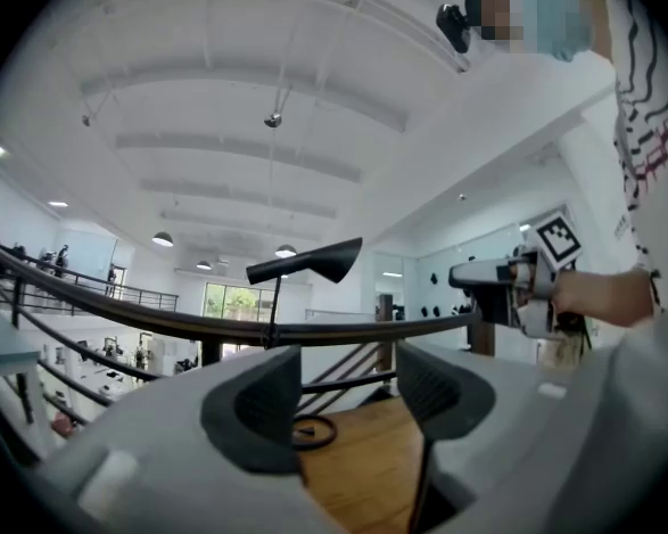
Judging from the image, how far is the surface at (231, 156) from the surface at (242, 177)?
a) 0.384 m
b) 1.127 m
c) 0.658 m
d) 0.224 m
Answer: c) 0.658 m
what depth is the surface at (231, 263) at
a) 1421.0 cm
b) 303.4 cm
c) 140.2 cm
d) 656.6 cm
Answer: d) 656.6 cm
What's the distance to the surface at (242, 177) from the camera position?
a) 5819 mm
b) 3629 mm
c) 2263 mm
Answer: b) 3629 mm
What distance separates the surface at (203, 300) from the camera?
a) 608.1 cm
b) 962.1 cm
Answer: a) 608.1 cm
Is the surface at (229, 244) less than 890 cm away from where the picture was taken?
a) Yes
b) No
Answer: a) Yes
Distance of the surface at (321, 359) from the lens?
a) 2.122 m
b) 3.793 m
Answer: a) 2.122 m
